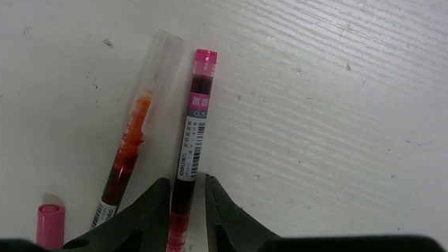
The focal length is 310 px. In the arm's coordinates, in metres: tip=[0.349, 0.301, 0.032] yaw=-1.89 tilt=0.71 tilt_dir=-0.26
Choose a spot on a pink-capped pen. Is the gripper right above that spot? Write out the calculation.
Pink-capped pen: at (189, 150)
Where the gripper would land: (187, 183)
Offset right in the picture ≈ 0.002 m
Offset up in the picture ≈ 0.016 m
Picture right, in the arm's axes = (cos(yaw), sin(yaw)) = (cos(-1.89), sin(-1.89)) = (-0.314, -0.949)
Picture up, in the arm's axes = (-sin(yaw), cos(yaw)) = (0.949, -0.314)
Move = offset right · picture right + offset up · picture up = 0.002 · (-0.314, -0.949) + 0.016 · (0.949, -0.314) = (0.015, -0.007) m
Target = tip + move = (0.349, 0.301) + (0.015, -0.007) = (0.364, 0.294) m
Length of the move = √(0.015² + (-0.007)²) = 0.017 m
Lined up (within 0.02 m)? 0.017 < 0.02, so yes
